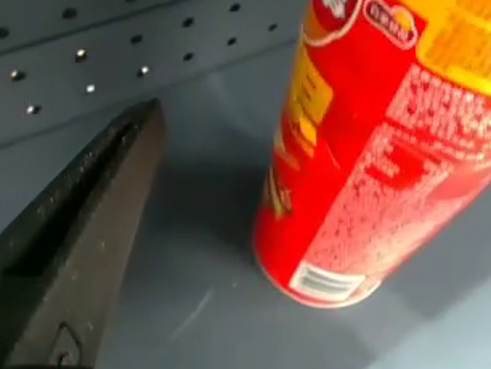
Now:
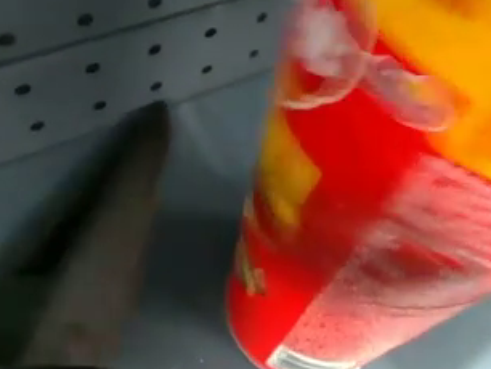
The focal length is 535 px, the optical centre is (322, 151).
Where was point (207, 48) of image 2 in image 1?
[232, 22]
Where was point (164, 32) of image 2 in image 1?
[196, 7]
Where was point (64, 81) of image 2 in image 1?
[114, 49]
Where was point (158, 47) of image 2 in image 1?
[191, 20]
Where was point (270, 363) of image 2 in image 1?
[293, 284]
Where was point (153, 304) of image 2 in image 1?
[191, 239]
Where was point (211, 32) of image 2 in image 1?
[235, 7]
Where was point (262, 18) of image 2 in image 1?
out of view
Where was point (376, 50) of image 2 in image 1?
out of view
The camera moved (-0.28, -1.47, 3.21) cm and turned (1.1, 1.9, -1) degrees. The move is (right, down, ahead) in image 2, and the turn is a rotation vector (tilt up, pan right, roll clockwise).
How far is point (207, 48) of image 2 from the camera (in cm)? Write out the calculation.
Same point in image 1: (232, 22)
Lens distortion: small
Corrected for the turn = (232, 22) rotated by (-1.1, -1.9, 1) degrees = (216, 30)
Parallax in y = 30 − 48 = -18 px
Pixels from centre = 30 − 151 = -121 px
Depth = (focal length × move down − pixels from centre × move ahead) / parallax = (535 × (-1.47) − (-121) × 3.21) / (-18) = (-786.45 − (-388.41)) / (-18) = -398.04 / (-18) = 22.1 cm
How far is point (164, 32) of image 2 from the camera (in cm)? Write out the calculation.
Same point in image 1: (196, 7)
Lens distortion: small
Corrected for the turn = (196, 7) rotated by (-1.1, -1.9, 1) degrees = (180, 14)
Parallax in y = 14 − 32 = -18 px
Pixels from centre = 14 − 151 = -137 px
Depth = (focal length × move down − pixels from centre × move ahead) / parallax = (535 × (-1.47) − (-137) × 3.21) / (-18) = (-786.45 − (-439.77)) / (-18) = -346.68 / (-18) = 19.3 cm
